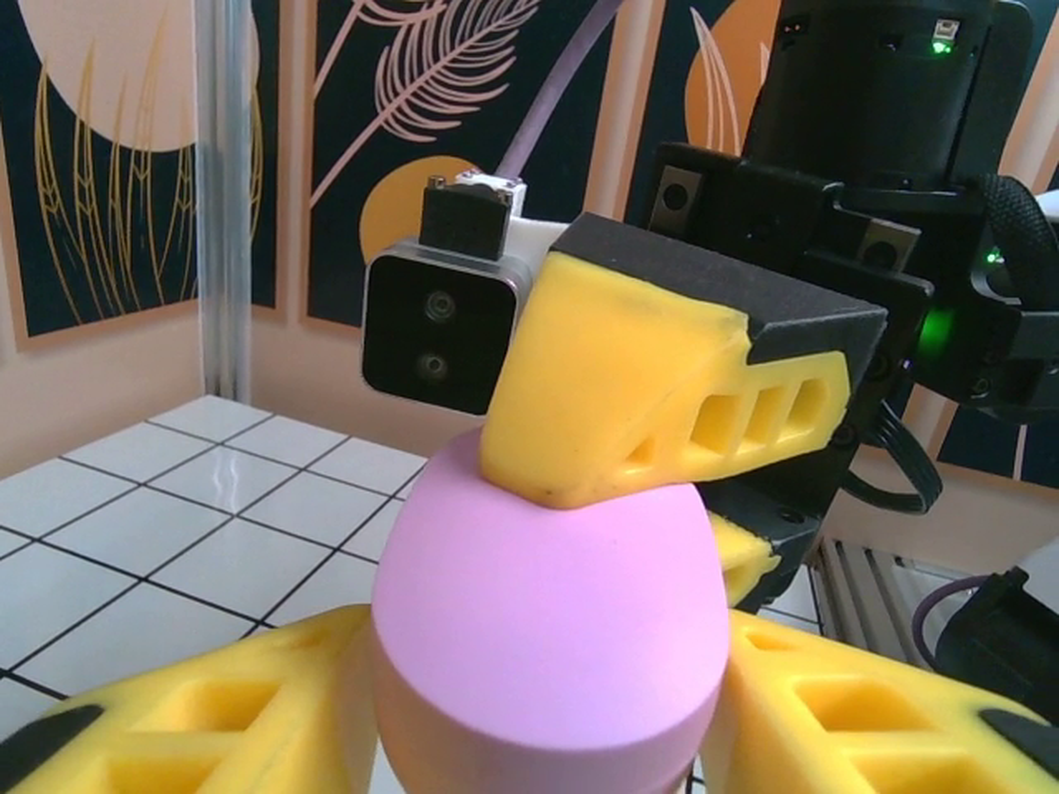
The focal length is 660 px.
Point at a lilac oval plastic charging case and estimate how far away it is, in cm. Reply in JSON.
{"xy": [550, 644], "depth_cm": 6.4}
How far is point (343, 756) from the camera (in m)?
0.071
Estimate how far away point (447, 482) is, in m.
0.085
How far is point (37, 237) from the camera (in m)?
0.563
